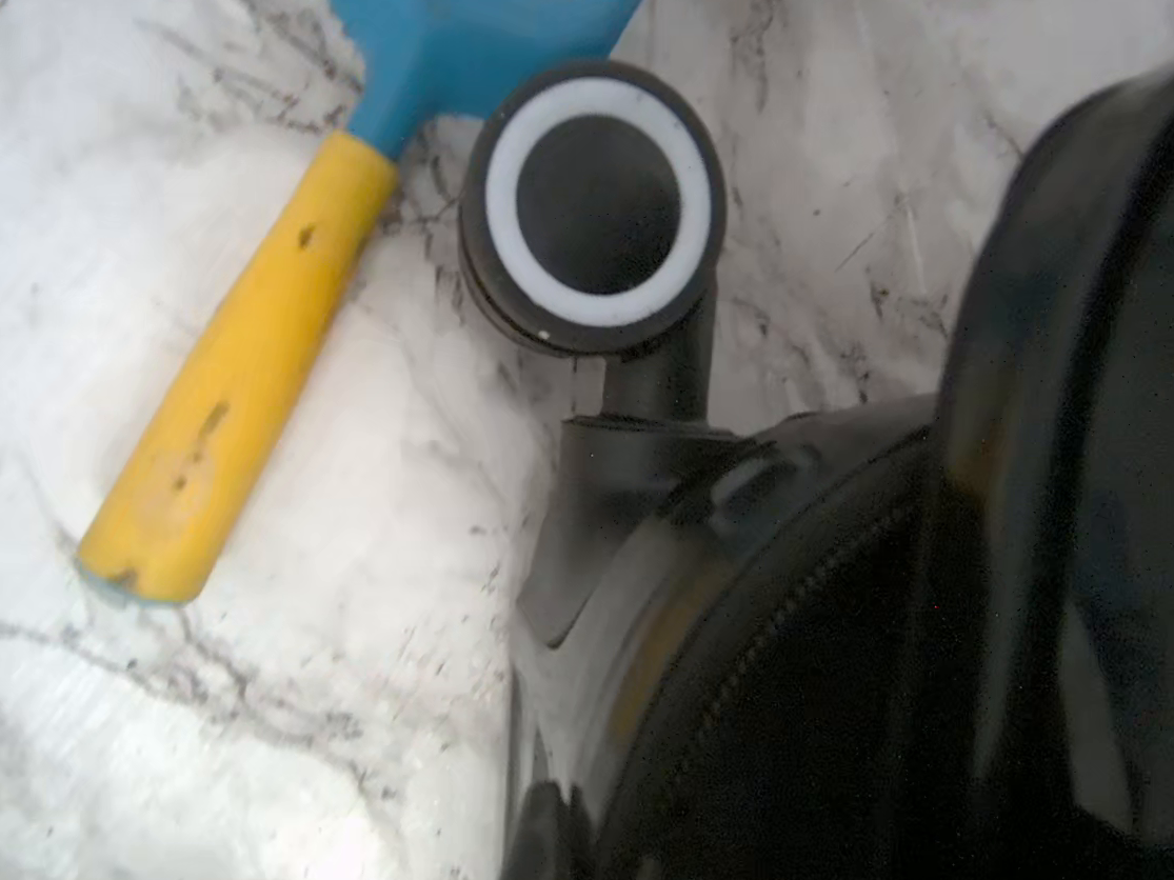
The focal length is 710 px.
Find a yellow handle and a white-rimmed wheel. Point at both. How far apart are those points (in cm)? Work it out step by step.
Yellow handle: pixel (158, 532), depth ≈ 14.3 cm
White-rimmed wheel: pixel (600, 295), depth ≈ 12.7 cm
Gap in the image plane ≈ 9.8 cm
Depth gap = 14.3 - 12.7 = 1.6 cm
Distance = √(gap in the image plane² + depth gap²) = √(9.8² + 1.6²) = 9.9 cm
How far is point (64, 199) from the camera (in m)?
0.157
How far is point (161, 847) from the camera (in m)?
0.168
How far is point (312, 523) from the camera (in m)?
0.174
